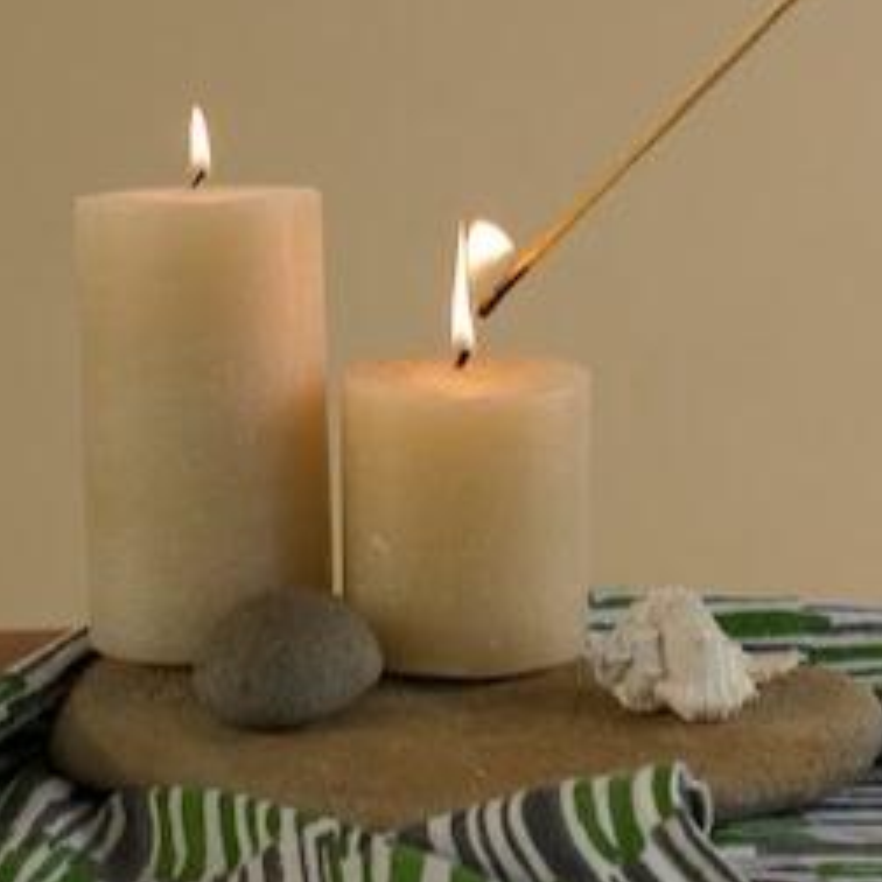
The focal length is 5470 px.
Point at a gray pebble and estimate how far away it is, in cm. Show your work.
Position in the image: (285, 659)
Endpoints: (194, 680), (376, 638)
Span in the image = √((376 - 194)² + (680 - 638)²) = 187 px
Actual span ≈ 5.2 cm
Depth = focal length · actual span / span in the image = 5470 · 5.2 / 187 = 152.1 cm
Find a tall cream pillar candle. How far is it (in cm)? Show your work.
Position in the image: (201, 404)
Endpoints: (180, 663), (194, 110)
Span in the image = √((194 - 180)² + (663 - 110)²) = 553 px
Actual span ≈ 15.9 cm
Depth = focal length · actual span / span in the image = 5470 · 15.9 / 553 = 157.3 cm
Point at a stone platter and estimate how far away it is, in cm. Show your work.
Position in the image: (460, 743)
Endpoints: (54, 743), (880, 743)
Span in the image = 880 - 54 = 826 px
Actual span ≈ 22.8 cm
Depth = focal length · actual span / span in the image = 5470 · 22.8 / 826 = 151.0 cm
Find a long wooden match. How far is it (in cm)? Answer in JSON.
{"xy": [663, 124], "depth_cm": 161.5}
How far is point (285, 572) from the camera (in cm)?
158.4
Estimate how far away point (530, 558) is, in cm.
156.3
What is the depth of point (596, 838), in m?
1.39
